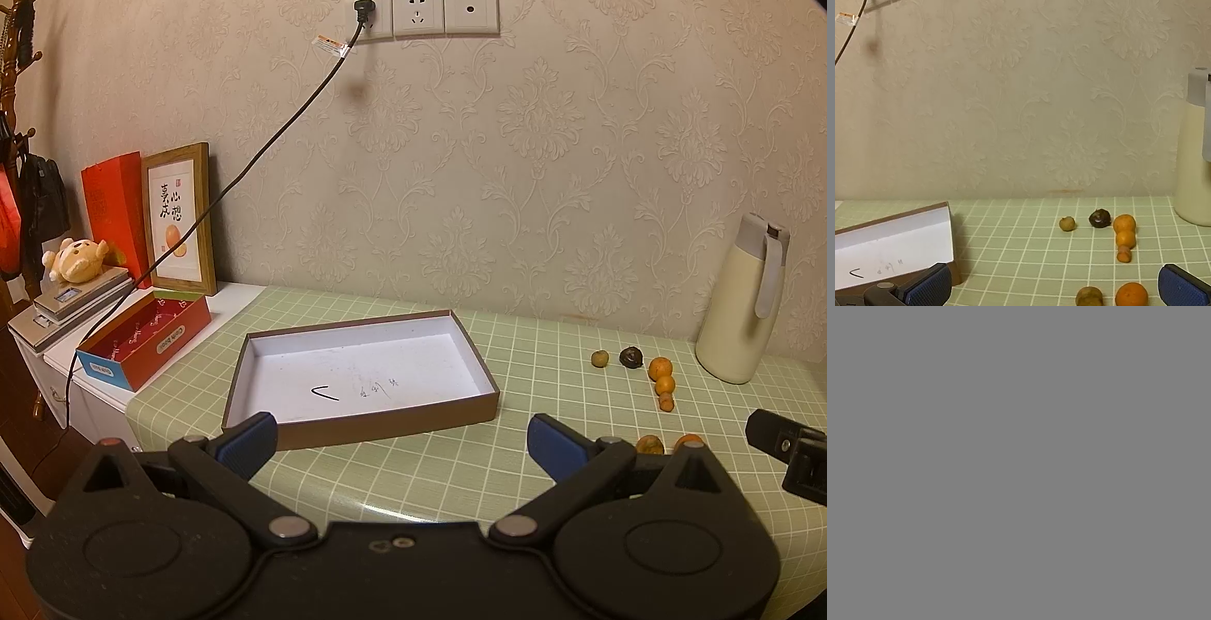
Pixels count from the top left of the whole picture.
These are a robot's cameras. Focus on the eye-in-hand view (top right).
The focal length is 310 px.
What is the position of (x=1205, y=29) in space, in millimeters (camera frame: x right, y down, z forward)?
(330, -242, 488)

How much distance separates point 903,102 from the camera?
0.693 metres

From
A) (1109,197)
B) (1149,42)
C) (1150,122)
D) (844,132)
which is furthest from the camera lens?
(844,132)

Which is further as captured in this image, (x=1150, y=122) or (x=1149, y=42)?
(x=1150, y=122)

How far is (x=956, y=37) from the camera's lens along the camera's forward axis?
61.4 cm

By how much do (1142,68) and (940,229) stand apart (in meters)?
0.500

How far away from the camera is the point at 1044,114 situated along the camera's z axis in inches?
24.72

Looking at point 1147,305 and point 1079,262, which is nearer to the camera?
point 1147,305

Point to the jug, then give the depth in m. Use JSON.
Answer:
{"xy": [1210, 176], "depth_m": 0.443}

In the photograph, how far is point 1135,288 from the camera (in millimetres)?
343

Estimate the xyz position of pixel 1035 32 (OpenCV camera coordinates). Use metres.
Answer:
(0.020, -0.230, 0.575)

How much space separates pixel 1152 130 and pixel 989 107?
1.090ft

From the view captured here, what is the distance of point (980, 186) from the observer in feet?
2.369

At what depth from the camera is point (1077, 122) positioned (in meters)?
0.618

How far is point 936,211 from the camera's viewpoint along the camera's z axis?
2.040ft

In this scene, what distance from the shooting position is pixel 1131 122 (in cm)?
59.0

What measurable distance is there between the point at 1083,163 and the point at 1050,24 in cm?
28.9

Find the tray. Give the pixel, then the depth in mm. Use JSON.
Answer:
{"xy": [858, 257], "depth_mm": 549}

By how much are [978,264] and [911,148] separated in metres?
0.364
